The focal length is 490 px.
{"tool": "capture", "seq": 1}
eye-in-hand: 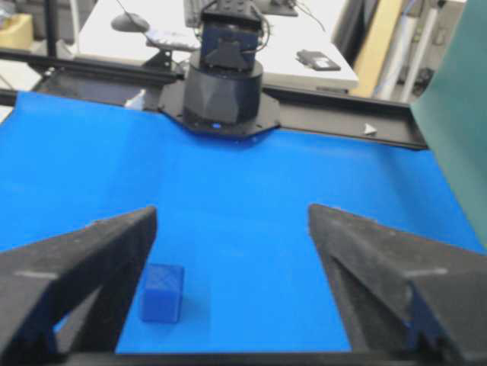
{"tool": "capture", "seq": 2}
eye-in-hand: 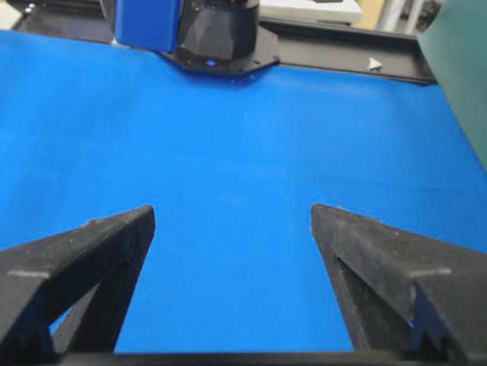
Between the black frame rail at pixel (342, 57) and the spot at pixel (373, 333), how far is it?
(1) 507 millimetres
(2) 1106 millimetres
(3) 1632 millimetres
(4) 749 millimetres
(4) 749 millimetres

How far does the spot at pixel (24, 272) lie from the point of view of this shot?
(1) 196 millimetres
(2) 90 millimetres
(2) 90 millimetres

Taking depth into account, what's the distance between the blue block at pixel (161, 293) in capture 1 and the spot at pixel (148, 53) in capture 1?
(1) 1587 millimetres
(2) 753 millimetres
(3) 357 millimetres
(2) 753 millimetres

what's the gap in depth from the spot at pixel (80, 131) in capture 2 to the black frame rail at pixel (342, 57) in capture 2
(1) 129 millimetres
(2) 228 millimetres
(2) 228 millimetres

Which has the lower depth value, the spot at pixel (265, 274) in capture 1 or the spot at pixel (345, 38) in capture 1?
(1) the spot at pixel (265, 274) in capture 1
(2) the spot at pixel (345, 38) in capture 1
(1) the spot at pixel (265, 274) in capture 1

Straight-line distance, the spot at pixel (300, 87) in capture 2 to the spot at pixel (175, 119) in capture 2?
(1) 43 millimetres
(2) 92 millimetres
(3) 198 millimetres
(3) 198 millimetres

